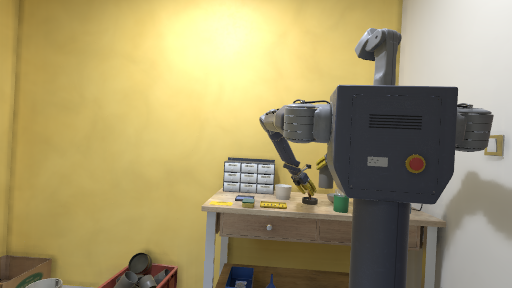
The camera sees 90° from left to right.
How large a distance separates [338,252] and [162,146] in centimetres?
157.3

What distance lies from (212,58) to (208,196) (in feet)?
3.513

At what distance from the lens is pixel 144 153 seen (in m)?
2.034

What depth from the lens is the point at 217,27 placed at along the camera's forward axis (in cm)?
200.6

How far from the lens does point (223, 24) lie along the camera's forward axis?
78.89 inches

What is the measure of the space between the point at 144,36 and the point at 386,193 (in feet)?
6.797

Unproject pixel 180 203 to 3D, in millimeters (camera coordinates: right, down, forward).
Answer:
(-589, 464, 2017)

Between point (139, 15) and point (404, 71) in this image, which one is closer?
point (404, 71)

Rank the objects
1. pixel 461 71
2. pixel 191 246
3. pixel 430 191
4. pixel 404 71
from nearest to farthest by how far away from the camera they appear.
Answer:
pixel 430 191 → pixel 461 71 → pixel 404 71 → pixel 191 246

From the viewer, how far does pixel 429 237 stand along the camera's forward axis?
4.479 feet

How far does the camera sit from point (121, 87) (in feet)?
6.715

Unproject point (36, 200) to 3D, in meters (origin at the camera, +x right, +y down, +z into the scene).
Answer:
(-1.767, 0.455, 2.082)

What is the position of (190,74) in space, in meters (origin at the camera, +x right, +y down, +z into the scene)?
(-0.511, -0.542, 2.017)

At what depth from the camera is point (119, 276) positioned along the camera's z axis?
183.0cm

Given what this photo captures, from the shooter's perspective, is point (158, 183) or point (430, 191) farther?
point (158, 183)

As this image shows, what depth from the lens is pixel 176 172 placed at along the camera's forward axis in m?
2.019

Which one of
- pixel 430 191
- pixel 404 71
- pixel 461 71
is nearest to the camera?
pixel 430 191

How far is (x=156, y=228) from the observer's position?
202.6cm

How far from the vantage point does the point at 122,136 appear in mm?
2045

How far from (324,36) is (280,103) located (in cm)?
60.5

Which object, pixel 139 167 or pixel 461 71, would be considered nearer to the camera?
pixel 461 71

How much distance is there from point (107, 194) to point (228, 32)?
5.214ft

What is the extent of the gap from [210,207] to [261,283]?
68.5 centimetres
